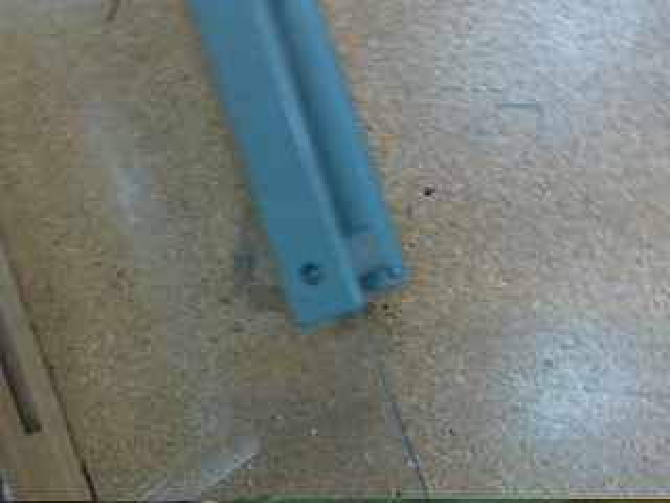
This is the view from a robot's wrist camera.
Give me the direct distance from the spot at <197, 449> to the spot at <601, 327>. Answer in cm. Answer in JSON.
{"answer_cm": 17.6}
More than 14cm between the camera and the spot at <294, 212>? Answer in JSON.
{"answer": true}
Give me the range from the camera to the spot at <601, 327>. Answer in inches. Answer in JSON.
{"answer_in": 9.4}
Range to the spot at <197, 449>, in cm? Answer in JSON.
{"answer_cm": 28.4}
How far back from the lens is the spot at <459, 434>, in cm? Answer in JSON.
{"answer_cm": 25.7}
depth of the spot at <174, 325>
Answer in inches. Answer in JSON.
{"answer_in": 11.0}
